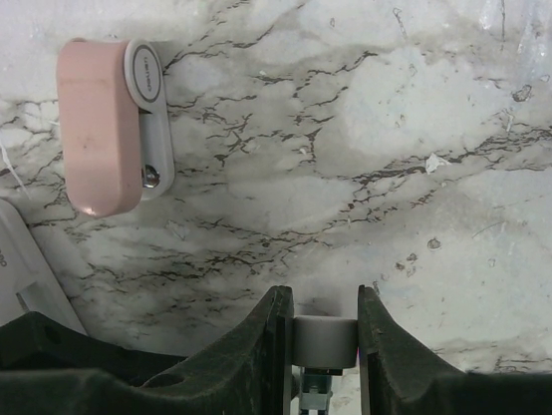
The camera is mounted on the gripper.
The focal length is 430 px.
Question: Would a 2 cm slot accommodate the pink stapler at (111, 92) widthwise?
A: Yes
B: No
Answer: B

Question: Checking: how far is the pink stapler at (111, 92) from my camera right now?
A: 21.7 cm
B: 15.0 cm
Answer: B

